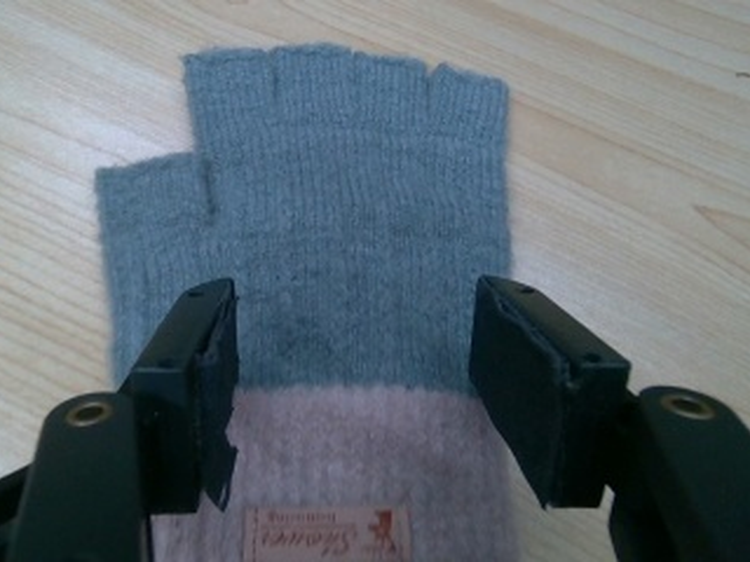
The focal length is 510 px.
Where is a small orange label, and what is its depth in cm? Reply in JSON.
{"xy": [291, 532], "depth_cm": 10.1}
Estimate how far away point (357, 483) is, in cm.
10.6
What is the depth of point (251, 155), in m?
0.141
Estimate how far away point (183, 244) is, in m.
0.132
